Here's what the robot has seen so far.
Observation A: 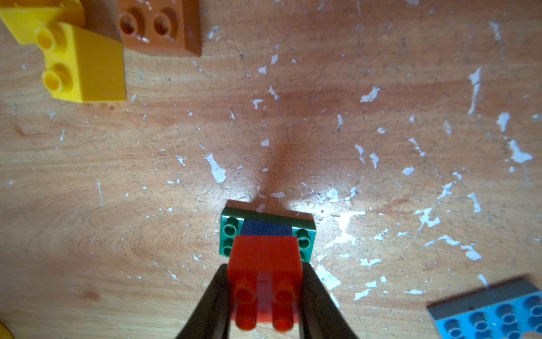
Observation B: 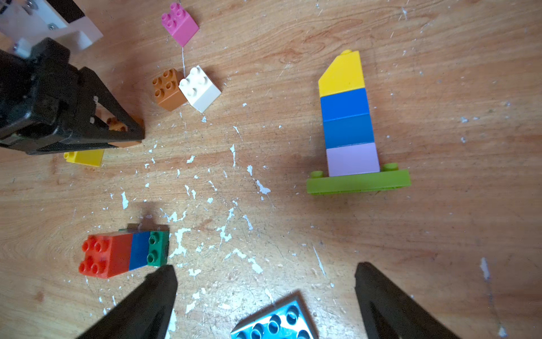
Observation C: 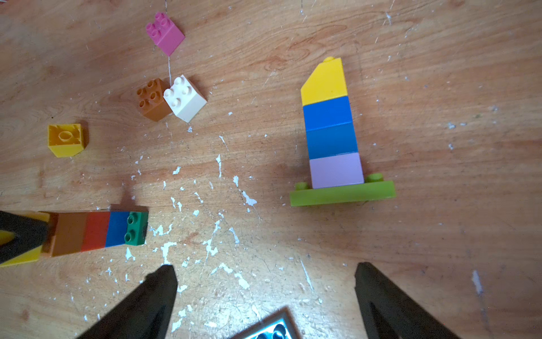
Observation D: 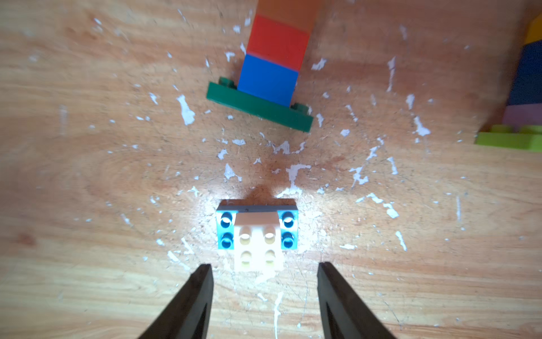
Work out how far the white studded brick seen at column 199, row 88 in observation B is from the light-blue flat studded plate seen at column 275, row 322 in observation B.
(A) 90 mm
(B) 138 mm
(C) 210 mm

(C)

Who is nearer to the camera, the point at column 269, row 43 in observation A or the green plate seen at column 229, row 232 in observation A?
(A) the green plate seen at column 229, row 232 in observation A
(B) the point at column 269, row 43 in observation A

(B)

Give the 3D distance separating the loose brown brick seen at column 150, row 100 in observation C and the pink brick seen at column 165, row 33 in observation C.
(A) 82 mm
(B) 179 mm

(A)

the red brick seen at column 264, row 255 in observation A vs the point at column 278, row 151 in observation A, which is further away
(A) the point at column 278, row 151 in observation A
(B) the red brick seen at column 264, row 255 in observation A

(A)

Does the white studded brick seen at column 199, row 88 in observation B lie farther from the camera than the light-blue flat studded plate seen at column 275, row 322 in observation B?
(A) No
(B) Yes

(B)

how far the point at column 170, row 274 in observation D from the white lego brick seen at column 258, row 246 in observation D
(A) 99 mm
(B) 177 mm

(A)

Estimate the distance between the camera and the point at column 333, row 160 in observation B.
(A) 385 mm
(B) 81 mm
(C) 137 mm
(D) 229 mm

(C)

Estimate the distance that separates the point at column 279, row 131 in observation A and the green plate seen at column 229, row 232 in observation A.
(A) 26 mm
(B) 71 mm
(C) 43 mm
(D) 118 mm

(B)

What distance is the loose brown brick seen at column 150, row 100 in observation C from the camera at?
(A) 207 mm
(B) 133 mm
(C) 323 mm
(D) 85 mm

(A)

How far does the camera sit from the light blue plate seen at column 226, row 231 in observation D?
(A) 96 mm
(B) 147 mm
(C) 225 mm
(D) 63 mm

(B)

